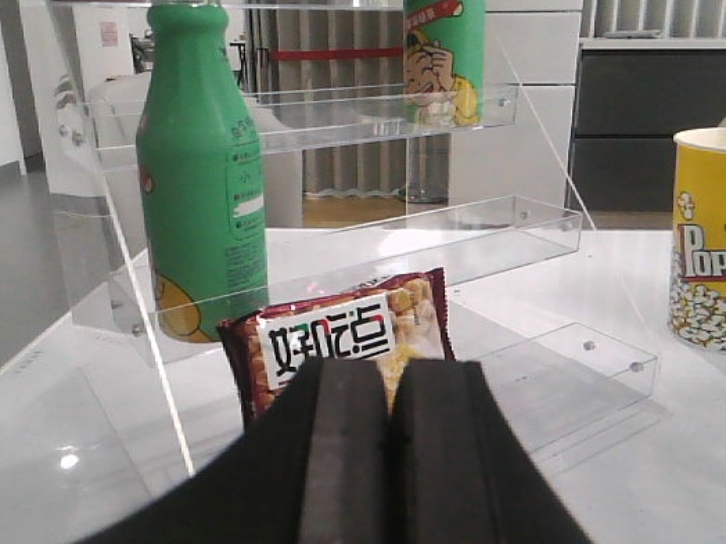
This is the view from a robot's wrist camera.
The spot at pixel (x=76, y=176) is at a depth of seventeen inches.
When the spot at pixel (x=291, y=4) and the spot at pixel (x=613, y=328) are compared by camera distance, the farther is the spot at pixel (x=613, y=328).
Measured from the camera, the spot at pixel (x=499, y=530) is three inches away.
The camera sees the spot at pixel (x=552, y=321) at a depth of twenty-six inches.
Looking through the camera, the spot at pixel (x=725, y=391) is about twenty inches away.
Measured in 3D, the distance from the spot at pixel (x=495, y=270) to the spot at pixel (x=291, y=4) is ten inches.
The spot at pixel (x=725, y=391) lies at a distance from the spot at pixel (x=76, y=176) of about nineteen inches.
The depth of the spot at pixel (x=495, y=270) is nineteen inches.
